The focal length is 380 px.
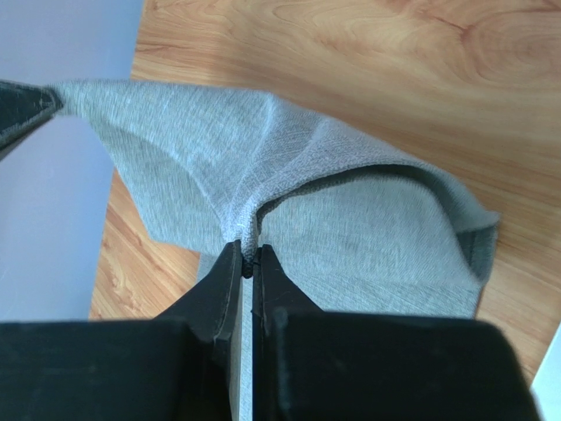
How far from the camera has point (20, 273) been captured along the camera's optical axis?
1.855 feet

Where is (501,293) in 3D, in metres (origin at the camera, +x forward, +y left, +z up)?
(0.224, -0.125, -0.047)

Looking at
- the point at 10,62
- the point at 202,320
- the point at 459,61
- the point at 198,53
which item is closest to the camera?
the point at 202,320

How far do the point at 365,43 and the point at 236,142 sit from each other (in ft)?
0.497

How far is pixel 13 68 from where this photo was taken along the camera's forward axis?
1.498 ft

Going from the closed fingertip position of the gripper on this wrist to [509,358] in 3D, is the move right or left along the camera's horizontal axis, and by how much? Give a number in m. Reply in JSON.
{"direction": "right", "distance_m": 0.034}

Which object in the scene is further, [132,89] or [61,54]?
[61,54]

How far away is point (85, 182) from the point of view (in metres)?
0.579

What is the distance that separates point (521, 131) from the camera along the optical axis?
0.716 feet

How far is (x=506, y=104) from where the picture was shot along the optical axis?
0.222 meters

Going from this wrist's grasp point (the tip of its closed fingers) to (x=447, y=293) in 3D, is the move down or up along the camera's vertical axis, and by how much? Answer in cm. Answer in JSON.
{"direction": "down", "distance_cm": 3.5}

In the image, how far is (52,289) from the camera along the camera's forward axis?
61.3 cm

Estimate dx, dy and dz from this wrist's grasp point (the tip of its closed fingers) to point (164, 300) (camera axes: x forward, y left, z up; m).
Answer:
(0.310, 0.131, -0.096)

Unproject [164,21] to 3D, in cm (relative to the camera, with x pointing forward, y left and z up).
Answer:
(45.6, 14.5, 23.6)

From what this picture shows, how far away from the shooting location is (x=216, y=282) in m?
0.103

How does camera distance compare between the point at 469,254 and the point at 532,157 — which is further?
the point at 469,254

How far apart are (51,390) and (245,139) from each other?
16.5 cm

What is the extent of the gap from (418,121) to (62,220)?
0.553 meters

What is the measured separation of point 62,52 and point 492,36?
509 millimetres

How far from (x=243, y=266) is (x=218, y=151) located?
0.086 metres

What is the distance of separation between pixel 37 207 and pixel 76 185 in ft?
0.218

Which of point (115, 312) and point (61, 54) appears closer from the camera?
point (61, 54)

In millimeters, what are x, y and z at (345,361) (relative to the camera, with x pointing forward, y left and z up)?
(32, -5, -13)

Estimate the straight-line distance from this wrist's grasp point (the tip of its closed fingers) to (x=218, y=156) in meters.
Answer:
0.062

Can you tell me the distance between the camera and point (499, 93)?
0.225 metres

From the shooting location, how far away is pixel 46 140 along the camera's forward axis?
1.697 feet

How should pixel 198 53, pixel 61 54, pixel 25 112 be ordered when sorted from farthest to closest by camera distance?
pixel 61 54 > pixel 198 53 > pixel 25 112
